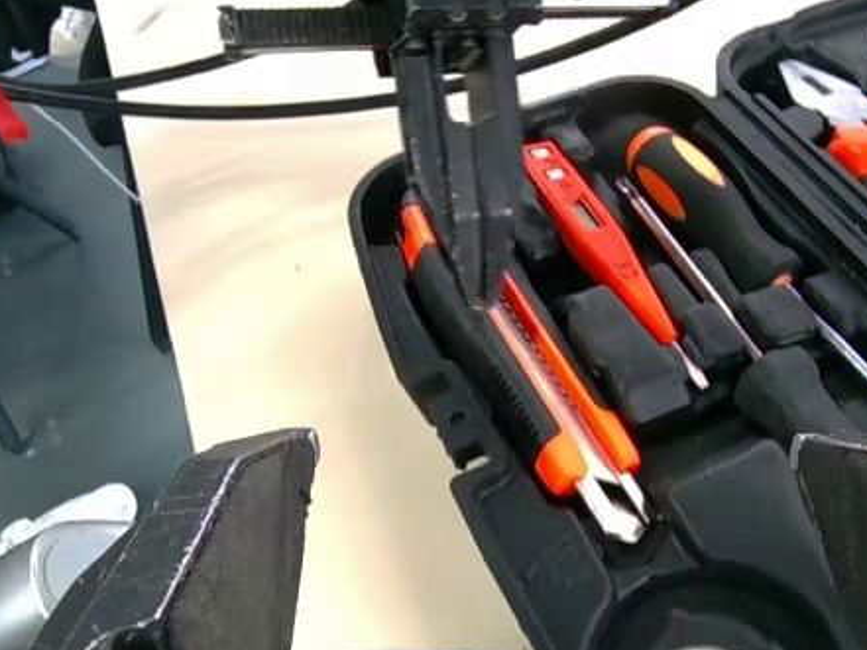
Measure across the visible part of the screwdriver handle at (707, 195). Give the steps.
Physical span ≈ 2.3 cm
Edges: (673, 226), (726, 178)
Span in the image = √((726 - 673)² + (226 - 178)²) = 72 px
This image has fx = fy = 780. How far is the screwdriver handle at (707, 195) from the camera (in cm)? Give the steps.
Distance from the camera = focal length × physical span / span in the image = 780 × 2.3 / 72 = 24.9 cm
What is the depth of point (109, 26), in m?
0.438
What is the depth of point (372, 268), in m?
0.254
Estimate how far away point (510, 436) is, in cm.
22.2
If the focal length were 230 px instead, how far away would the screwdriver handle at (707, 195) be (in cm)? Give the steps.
Distance from the camera = focal length × physical span / span in the image = 230 × 2.3 / 72 = 7.3 cm
